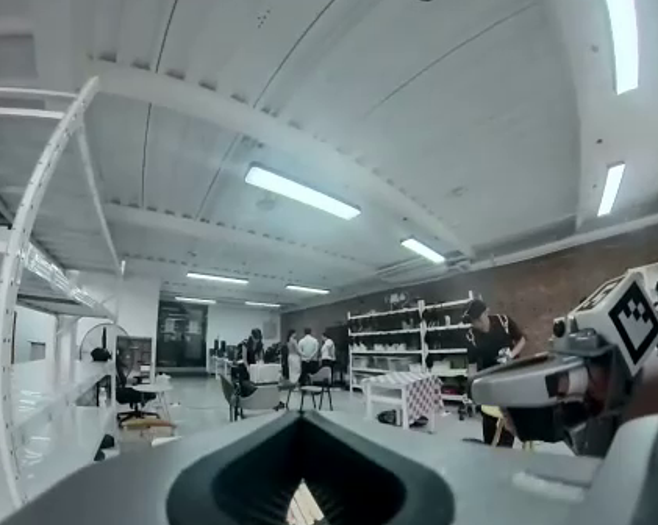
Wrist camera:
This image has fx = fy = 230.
I'm checking: the spot at pixel (236,246) further than 2 m from the camera? True or false?
True
What depth does the camera see the spot at pixel (408,182) at?
2.55 m
Which has the lower depth value, the spot at pixel (414,422) or the spot at pixel (486,292)?
The spot at pixel (414,422)
How far does the spot at pixel (393,157) sit from the spot at pixel (414,422)?
3.36 m
Depth to the spot at pixel (374,361), please.
4.88 m
